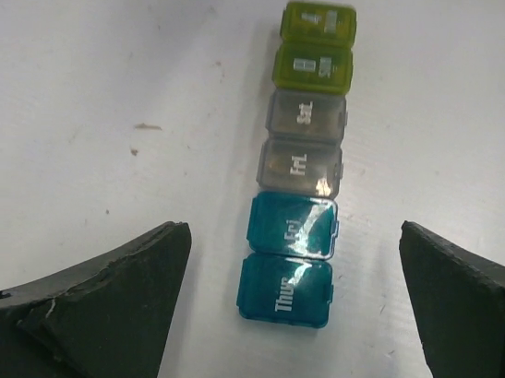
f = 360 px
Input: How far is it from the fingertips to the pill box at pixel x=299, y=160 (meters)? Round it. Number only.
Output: 0.04
